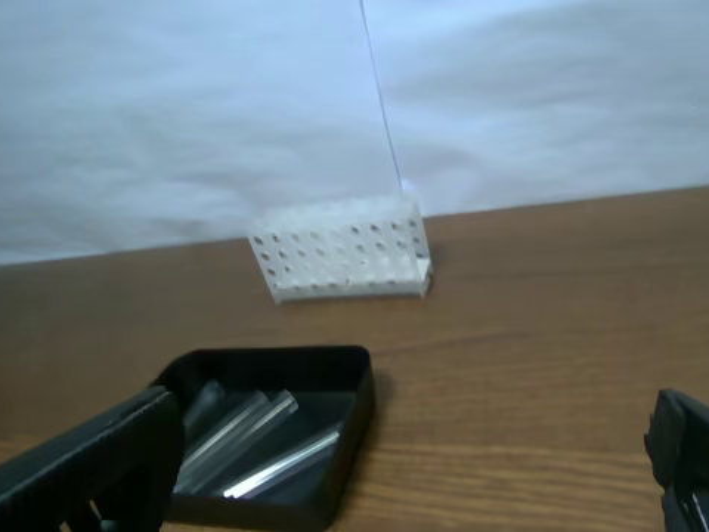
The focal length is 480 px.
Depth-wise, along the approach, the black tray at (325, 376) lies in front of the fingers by 0.195m.
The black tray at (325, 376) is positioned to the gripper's left.
